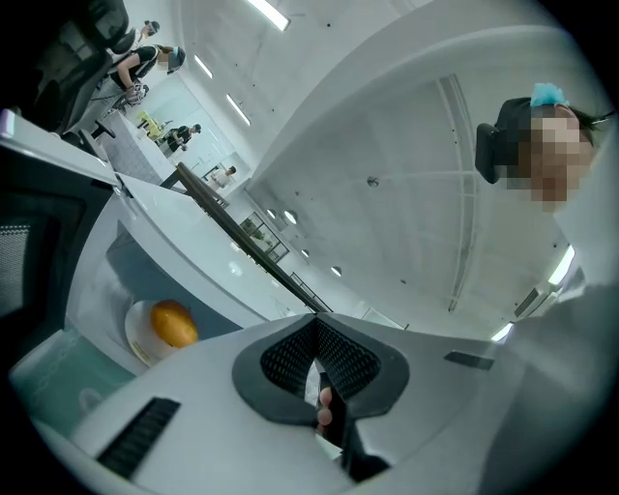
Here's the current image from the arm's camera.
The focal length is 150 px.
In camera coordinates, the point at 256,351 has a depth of 5.9 centimeters.
